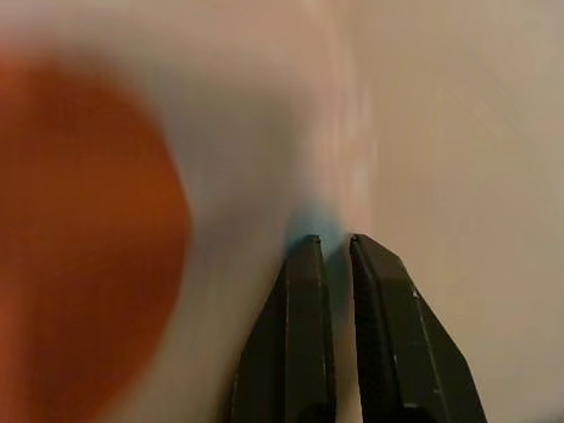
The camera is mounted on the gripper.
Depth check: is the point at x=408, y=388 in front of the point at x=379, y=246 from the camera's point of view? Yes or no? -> Yes
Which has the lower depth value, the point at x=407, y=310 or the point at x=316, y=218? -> In this photo, of the point at x=407, y=310 and the point at x=316, y=218, the one closer to the camera is the point at x=407, y=310.
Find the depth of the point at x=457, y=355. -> The scene depth at the point at x=457, y=355 is 8.7 cm.
